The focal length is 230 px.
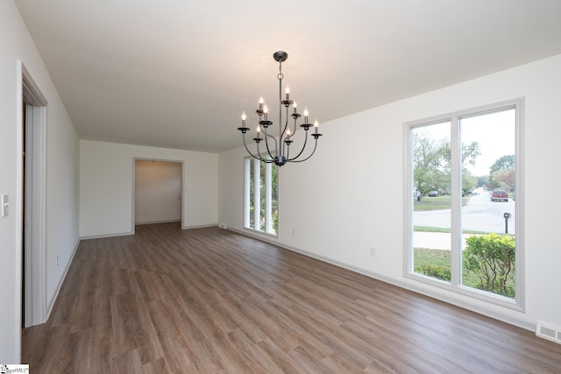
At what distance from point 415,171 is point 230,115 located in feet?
9.66

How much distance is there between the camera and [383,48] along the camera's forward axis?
2021 millimetres

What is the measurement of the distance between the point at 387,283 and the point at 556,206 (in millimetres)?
1949

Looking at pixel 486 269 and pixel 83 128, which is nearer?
pixel 486 269

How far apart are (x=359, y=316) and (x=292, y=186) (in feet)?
9.78

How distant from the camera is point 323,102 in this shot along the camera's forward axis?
3.32m

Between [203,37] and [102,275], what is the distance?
146 inches

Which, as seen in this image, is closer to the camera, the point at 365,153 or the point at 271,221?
the point at 365,153

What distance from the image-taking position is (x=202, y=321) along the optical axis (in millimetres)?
2354

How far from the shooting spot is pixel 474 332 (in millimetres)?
2193

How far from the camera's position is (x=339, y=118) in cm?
404

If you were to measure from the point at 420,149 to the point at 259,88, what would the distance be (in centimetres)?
228

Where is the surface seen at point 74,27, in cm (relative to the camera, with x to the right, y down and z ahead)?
(-155, -120, 176)

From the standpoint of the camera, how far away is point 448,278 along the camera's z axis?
9.36ft

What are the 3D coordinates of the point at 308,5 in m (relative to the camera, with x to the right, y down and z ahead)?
(0.18, -1.20, 1.55)

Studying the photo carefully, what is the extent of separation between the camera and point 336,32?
1812mm

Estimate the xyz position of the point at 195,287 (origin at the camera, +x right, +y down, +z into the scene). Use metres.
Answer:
(-1.14, 1.36, 3.14)

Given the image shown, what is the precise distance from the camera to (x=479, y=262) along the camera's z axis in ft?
8.75

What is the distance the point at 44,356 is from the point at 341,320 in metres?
2.54

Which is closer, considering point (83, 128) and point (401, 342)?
point (401, 342)

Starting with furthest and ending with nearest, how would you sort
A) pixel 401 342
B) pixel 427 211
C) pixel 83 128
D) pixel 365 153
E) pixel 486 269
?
pixel 83 128
pixel 365 153
pixel 427 211
pixel 486 269
pixel 401 342

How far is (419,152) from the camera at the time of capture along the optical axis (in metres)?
3.17

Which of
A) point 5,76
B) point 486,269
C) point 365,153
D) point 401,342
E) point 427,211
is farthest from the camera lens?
point 365,153
